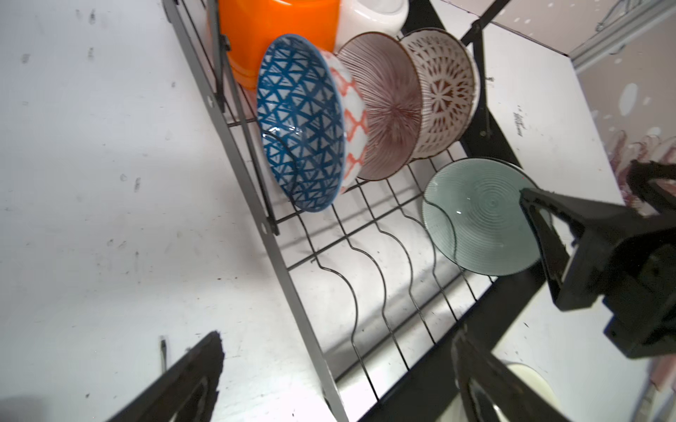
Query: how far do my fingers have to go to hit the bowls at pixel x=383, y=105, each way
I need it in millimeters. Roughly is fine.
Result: 50 mm right, then 65 mm up, then 191 mm forward.
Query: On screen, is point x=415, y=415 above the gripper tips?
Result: No.
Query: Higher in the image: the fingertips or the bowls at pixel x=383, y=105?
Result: The bowls at pixel x=383, y=105.
